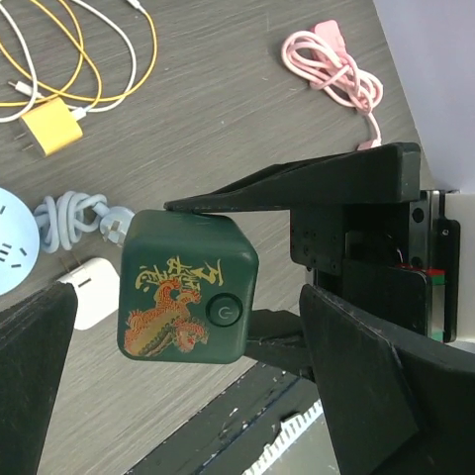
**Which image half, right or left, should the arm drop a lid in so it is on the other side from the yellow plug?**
Right

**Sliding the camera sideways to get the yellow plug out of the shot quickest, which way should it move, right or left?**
Right

